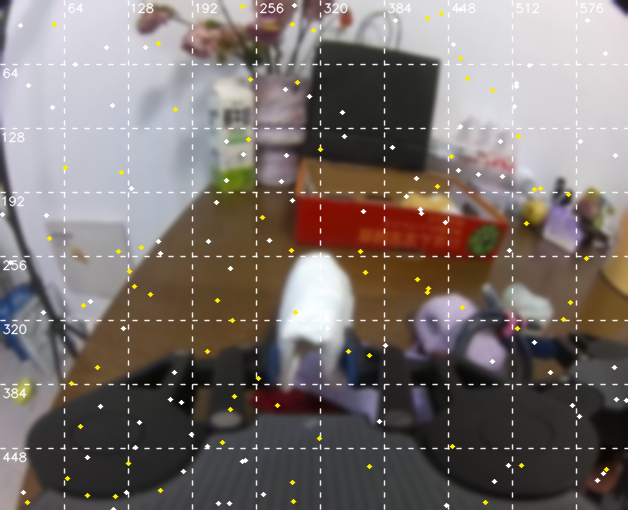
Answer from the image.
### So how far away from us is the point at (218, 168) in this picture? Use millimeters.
539 mm

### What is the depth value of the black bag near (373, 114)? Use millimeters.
528 mm

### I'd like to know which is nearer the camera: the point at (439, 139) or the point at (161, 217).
The point at (439, 139)

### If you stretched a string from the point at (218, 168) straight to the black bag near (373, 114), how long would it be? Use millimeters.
328 mm

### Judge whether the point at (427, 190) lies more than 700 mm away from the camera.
Nope

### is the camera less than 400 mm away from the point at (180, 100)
Nope

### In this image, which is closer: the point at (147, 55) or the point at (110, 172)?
The point at (147, 55)

